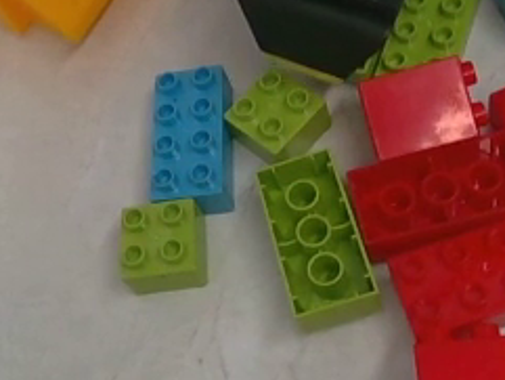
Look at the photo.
If the small blue lego @ (193, 148) tows the lime green lego @ (315, 234) behind it, which way is the pair heading in the image, left or right?
Left
Put a dot at the midpoint of the small blue lego @ (193, 148) and the lime green lego @ (315, 234): is the lime green lego @ (315, 234) to the dot's left or right?
Right
